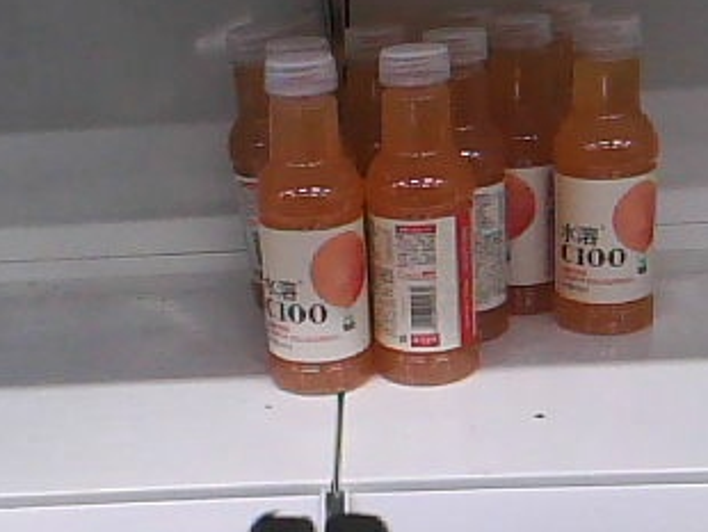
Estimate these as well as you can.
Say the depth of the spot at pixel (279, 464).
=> 59.6 centimeters
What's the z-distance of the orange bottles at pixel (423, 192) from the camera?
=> 63.9 centimeters
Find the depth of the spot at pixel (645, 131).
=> 70.4 centimeters
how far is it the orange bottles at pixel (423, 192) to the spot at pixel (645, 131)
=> 15.9 centimeters
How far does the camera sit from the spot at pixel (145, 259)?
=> 88.6 centimeters
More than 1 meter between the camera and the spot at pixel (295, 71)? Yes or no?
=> no
